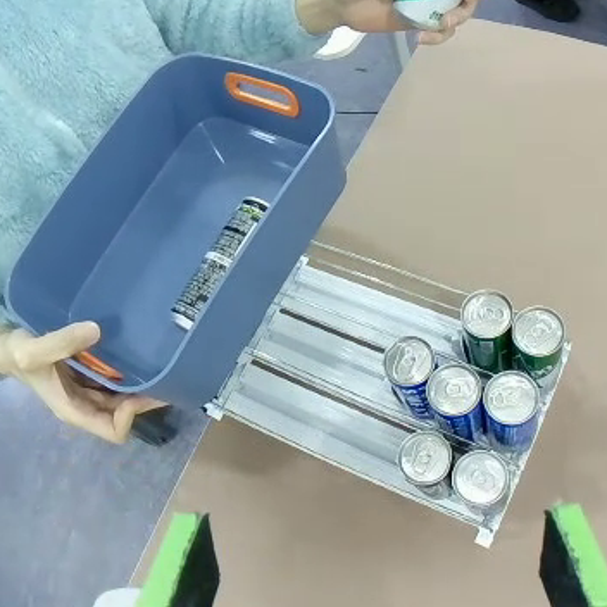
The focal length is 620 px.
If the robot picked up the blue bin seen at (218, 131), would it need to carry it left or right to reach the blue beverage can seen at (456, 383)?
right
If the fingers spread to 21 millimeters, is the dark can seen at (409, 357) narrow enough for them? (Y/N)
N.
Would moving the dark can seen at (409, 357) left or right bring it to the horizontal centre of the image?
left
